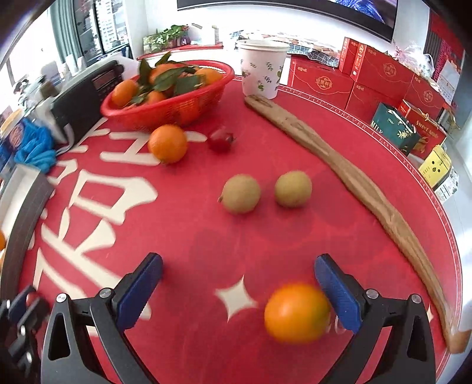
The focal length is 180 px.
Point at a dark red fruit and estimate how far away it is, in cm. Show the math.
Pixel: (220, 140)
Edges: (209, 135), (231, 146)
Apparent size = √((231 - 209)² + (146 - 135)²) = 25 px
Physical size ≈ 2.2 cm
Distance = focal length · physical size / apparent size = 180 · 2.2 / 25 = 15.8 cm
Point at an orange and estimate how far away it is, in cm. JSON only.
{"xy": [297, 311], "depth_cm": 7.2}
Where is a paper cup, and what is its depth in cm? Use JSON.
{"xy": [262, 58], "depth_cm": 17.1}
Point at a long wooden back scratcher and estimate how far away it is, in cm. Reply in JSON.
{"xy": [354, 179], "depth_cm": 14.1}
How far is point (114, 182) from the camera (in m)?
0.150
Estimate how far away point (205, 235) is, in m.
0.123
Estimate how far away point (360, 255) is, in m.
0.112
